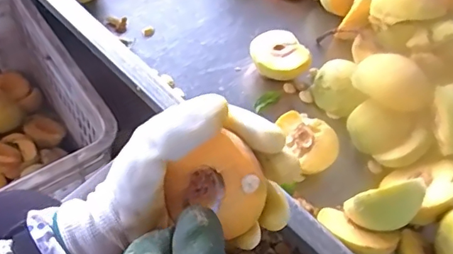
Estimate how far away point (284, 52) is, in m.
0.493
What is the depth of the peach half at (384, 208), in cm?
37.2
